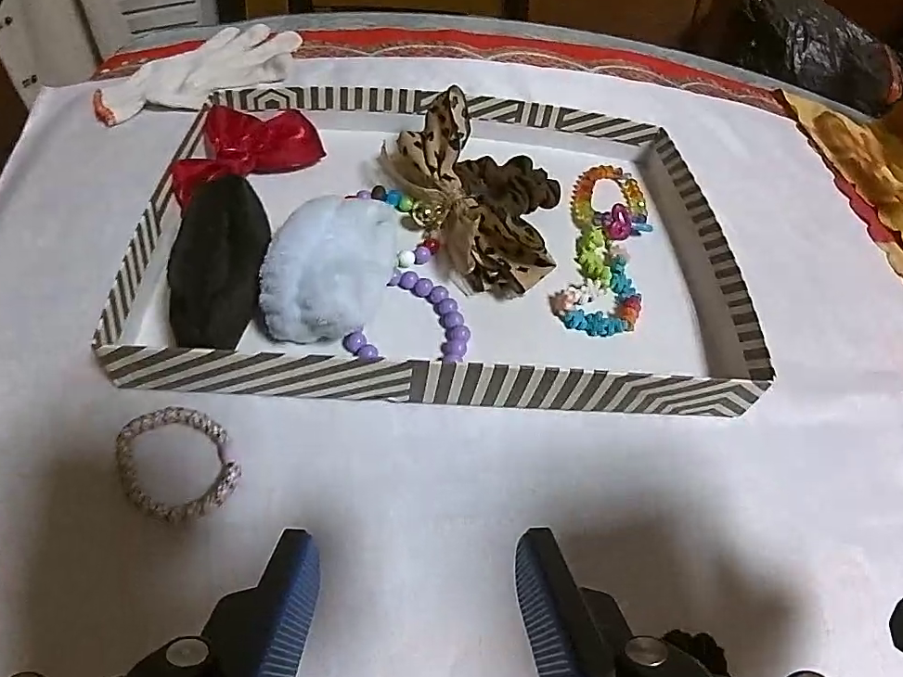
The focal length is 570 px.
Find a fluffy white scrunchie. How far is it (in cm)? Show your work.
Pixel: (328, 266)
Opposite edges: (263, 263), (389, 276)
Apparent span = sqrt((389 - 263)^2 + (276 - 263)^2) = 127 px
Actual span ≈ 6.0 cm
Distance = focal length * actual span / apparent span = 570 * 6.0 / 127 = 26.9 cm
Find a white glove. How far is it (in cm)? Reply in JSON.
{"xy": [235, 57], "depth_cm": 42.7}
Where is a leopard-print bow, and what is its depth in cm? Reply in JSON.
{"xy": [472, 203], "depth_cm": 31.0}
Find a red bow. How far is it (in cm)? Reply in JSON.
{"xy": [245, 145], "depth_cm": 32.9}
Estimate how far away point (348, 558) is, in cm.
22.6
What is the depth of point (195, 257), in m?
0.25
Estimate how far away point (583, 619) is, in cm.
8.5
